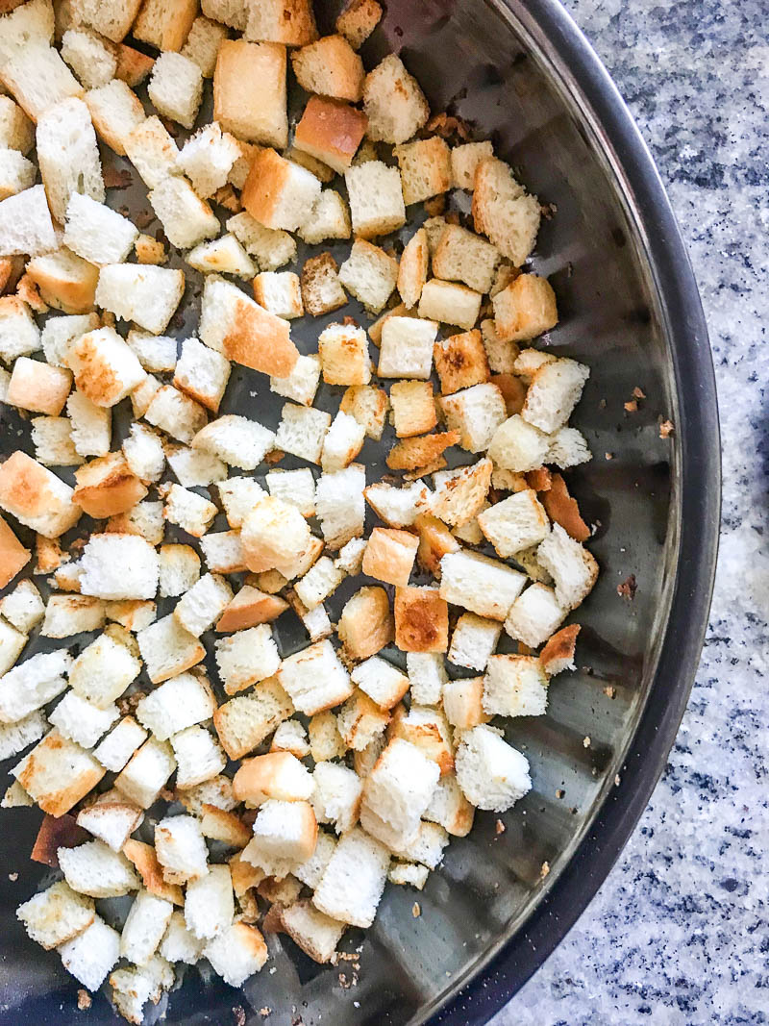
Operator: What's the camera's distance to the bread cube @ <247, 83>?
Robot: 13.1 inches
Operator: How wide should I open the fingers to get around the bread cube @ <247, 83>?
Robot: 0.7 inches
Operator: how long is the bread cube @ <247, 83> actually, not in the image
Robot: 1.0 inches
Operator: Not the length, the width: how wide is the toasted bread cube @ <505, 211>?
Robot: 0.6 inches
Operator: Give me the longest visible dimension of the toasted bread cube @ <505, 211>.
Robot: 1.0 inches
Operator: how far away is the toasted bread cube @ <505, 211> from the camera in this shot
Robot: 13.1 inches
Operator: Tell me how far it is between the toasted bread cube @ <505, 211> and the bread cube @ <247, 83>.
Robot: 2.7 inches
